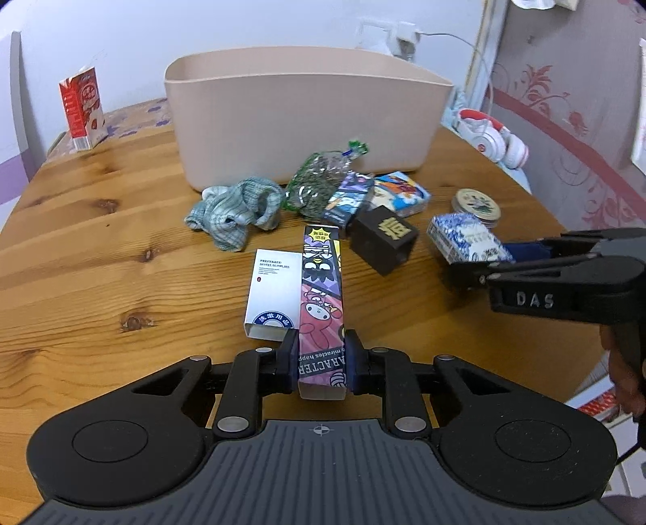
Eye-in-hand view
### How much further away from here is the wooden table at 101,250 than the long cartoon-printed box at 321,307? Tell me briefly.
Just about 60mm.

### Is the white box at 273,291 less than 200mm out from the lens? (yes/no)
Yes.

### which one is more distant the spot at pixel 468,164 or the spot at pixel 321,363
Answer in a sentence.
The spot at pixel 468,164 is farther.

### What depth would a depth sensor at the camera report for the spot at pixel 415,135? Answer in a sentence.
It's roughly 284mm from the lens.

